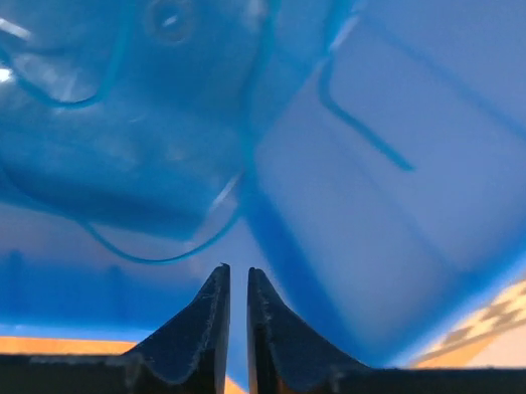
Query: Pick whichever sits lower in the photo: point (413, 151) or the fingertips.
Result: The fingertips.
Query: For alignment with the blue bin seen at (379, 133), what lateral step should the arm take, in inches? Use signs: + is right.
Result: +2
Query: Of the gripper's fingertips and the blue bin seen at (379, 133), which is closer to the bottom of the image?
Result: The gripper's fingertips.
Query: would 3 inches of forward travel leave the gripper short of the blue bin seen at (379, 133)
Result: No.
